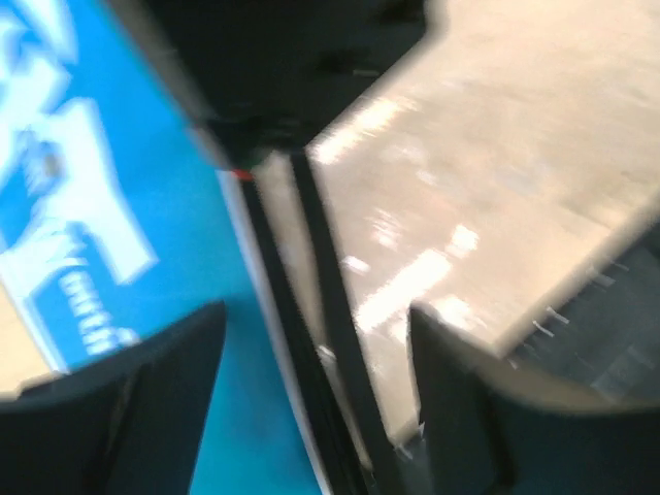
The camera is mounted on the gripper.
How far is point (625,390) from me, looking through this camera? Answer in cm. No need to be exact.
28 cm
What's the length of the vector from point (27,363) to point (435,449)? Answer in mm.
249 mm
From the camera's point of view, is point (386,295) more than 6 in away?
yes
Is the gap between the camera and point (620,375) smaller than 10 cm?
no
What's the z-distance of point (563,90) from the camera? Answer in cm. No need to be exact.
29 cm
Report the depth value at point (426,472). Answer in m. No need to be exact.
0.26 m
